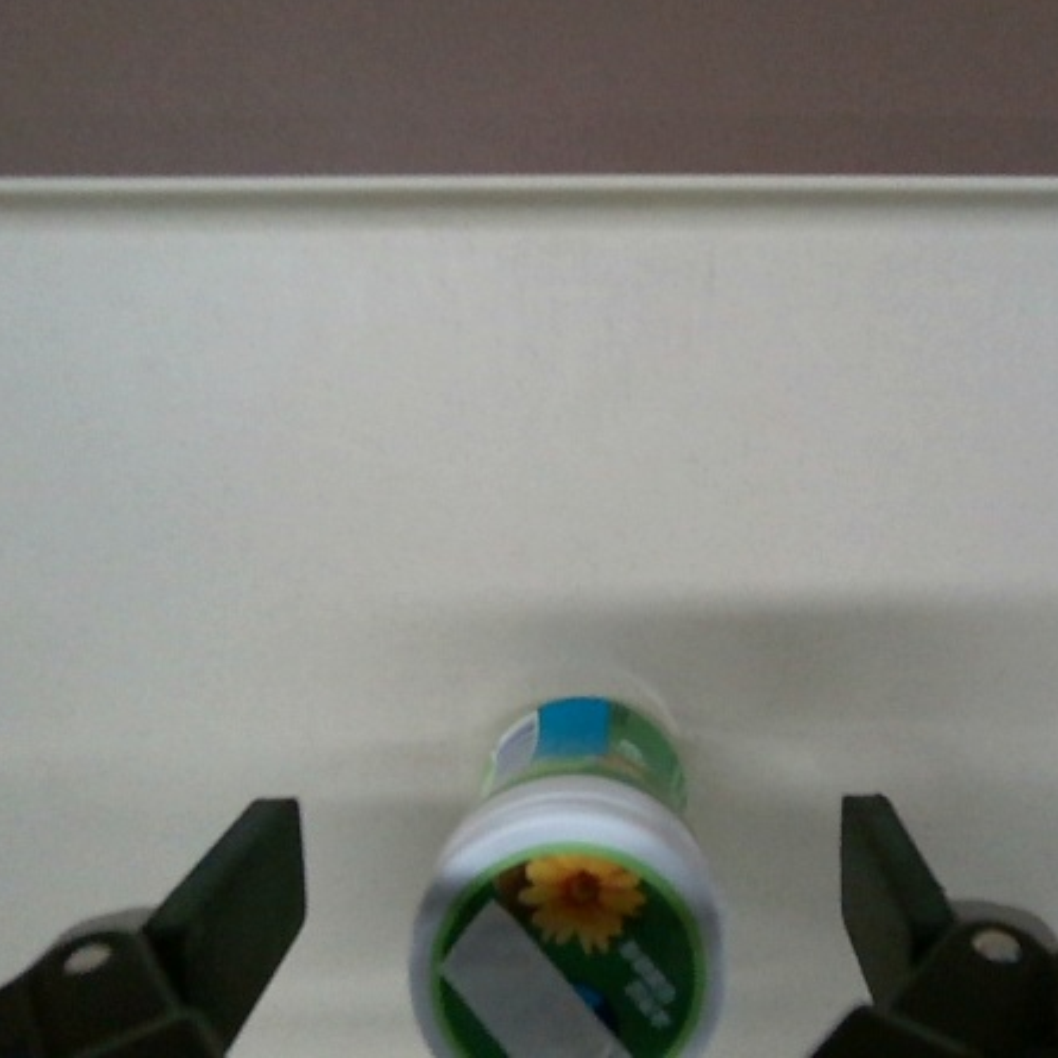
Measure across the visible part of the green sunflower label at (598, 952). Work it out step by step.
Physical size ≈ 4.5 cm
Opposite edges: (433, 952), (700, 952)
Size in the image = 700 − 433 = 267 px
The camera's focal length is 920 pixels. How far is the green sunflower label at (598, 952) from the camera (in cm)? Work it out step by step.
Distance from the camera = focal length × physical size ÷ size in the image = 920 × 4.5 ÷ 267 = 15.5 cm
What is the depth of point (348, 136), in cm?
23.2
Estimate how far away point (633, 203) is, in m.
0.233
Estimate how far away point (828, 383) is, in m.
0.235
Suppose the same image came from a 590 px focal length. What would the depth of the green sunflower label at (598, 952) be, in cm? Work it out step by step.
Distance from the camera = focal length × physical size ÷ size in the image = 590 × 4.5 ÷ 267 = 9.9 cm
